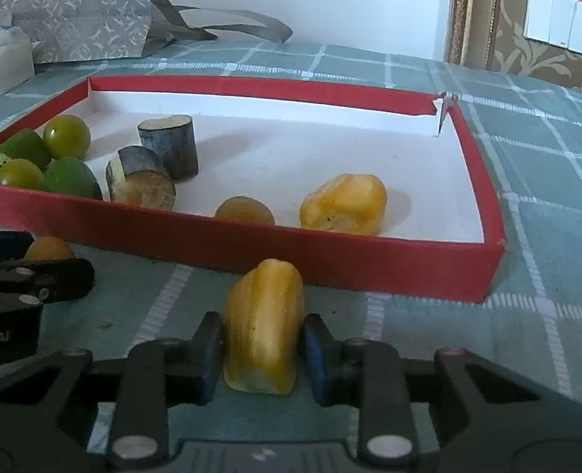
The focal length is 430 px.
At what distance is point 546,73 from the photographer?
0.619 m

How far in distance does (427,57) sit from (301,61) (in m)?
0.349

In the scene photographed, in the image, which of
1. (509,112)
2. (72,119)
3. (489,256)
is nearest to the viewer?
(489,256)

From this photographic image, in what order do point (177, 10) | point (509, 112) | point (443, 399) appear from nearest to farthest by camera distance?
1. point (443, 399)
2. point (509, 112)
3. point (177, 10)

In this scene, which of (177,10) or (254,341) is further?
(177,10)

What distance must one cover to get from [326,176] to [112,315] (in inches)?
6.32

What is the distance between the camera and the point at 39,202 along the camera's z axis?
0.197 meters

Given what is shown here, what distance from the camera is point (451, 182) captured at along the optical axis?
0.277 meters

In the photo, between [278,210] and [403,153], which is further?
[403,153]

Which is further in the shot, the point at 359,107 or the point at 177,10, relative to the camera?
the point at 177,10

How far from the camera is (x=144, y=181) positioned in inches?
8.31

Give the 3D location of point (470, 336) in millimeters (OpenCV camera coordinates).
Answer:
(80, 45, 179)

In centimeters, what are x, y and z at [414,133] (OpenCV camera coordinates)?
(10.0, -8.2, 33.4)

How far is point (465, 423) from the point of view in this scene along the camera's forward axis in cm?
6.5

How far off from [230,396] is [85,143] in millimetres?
220

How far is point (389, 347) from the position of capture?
9.5cm

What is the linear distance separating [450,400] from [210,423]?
0.308 ft

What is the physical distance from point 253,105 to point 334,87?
0.068 metres

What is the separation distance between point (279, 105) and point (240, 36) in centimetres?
33.4

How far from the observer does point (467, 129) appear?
0.900ft

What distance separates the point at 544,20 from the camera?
0.567m

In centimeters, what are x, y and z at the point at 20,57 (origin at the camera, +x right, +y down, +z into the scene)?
(-35.2, -23.2, 45.2)

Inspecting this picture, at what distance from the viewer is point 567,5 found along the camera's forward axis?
1.773 ft
